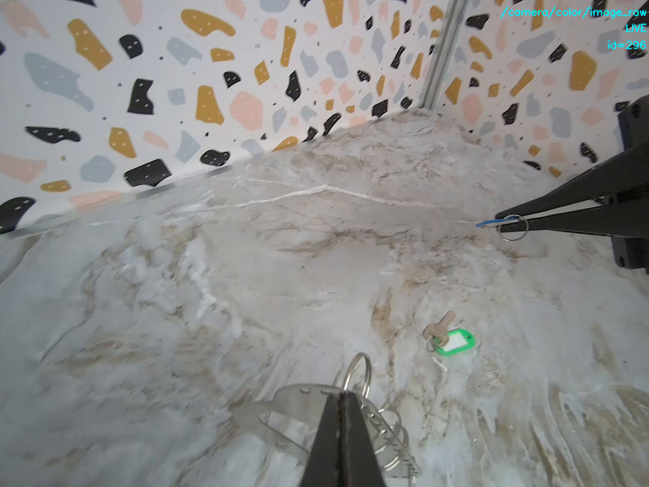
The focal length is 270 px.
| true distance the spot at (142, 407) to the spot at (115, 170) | 12.1 inches. |
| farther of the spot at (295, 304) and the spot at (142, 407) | The spot at (295, 304). |
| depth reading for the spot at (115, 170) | 15.6 inches. |
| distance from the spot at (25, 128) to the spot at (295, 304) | 13.5 inches. |
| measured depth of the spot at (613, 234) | 5.9 inches. |
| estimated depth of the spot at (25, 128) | 12.6 inches. |
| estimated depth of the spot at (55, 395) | 9.1 inches. |
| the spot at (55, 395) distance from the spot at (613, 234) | 16.4 inches. |
